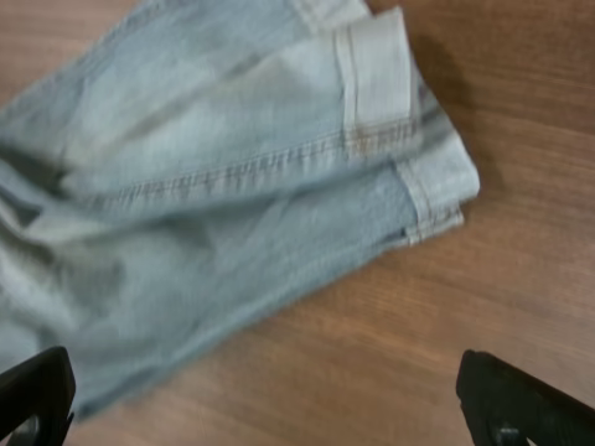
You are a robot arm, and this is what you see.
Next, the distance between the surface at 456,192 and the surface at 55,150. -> Approximately 10.9 inches.
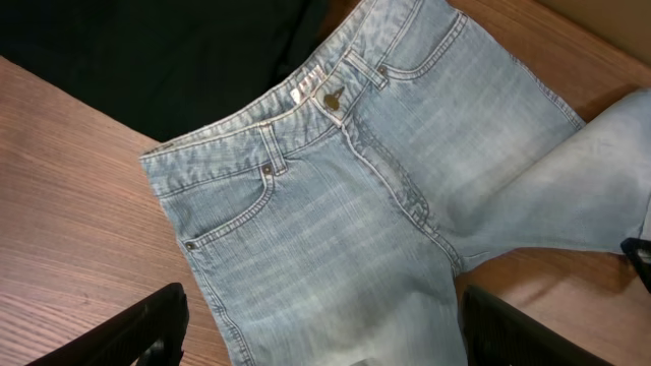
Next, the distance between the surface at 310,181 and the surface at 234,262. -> Approximately 4.2 inches.
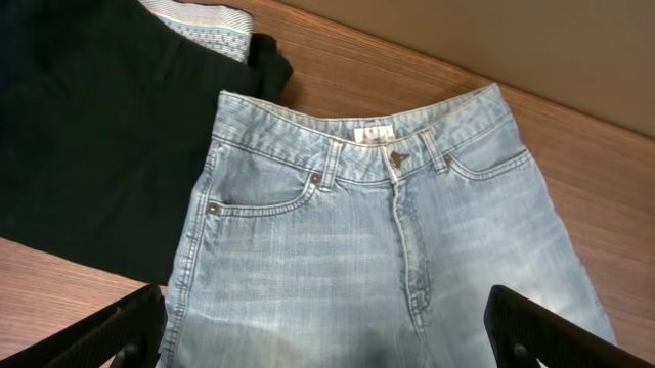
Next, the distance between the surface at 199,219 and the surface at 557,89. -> Approximately 16.6 inches.
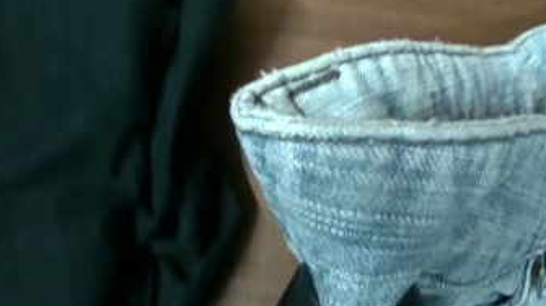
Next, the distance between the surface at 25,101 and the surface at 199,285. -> Approximately 4.1 inches.
